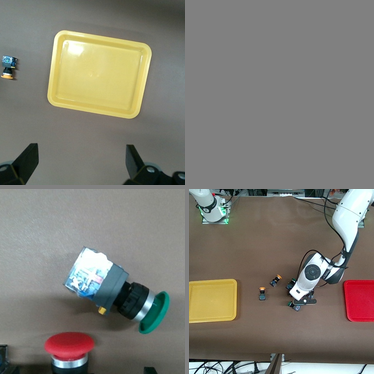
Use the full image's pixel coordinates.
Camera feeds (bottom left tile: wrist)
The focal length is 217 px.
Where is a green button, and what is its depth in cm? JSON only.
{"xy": [110, 288], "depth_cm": 16.5}
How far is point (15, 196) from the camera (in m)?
0.178
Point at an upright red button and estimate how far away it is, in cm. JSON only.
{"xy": [69, 346], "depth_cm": 16.6}
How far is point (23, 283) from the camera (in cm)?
18.4
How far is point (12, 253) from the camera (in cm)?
18.1
